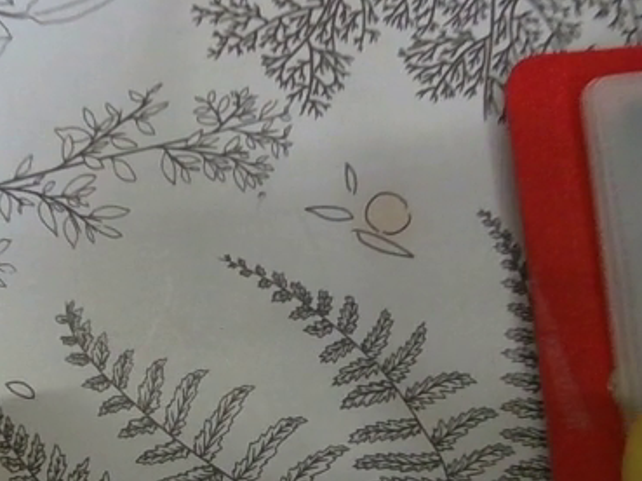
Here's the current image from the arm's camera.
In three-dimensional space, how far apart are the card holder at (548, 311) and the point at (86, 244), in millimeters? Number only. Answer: 77
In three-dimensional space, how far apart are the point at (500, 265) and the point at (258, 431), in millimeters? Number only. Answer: 48
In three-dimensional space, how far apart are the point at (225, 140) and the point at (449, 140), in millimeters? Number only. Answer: 38
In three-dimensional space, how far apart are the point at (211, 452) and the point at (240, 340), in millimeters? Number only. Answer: 18
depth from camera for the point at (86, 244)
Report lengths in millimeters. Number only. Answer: 114
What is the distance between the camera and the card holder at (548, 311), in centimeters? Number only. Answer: 10.9
